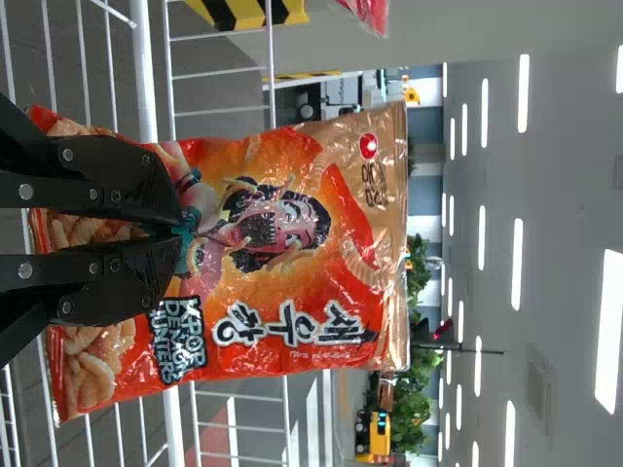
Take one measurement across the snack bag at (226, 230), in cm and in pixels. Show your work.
Actual size ≈ 14.2 cm
Edges: (212, 138), (248, 376)
Size in pixels = √((248 - 212)² + (376 - 138)²) = 241 px
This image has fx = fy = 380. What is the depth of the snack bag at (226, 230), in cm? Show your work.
Depth = focal length × actual size / size in pixels = 380 × 14.2 / 241 = 22.4 cm
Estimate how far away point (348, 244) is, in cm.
21.6
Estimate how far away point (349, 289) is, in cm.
22.0
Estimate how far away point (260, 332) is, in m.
0.23
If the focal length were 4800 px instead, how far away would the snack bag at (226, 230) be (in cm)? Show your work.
Depth = focal length × actual size / size in pixels = 4800 × 14.2 / 241 = 282.8 cm
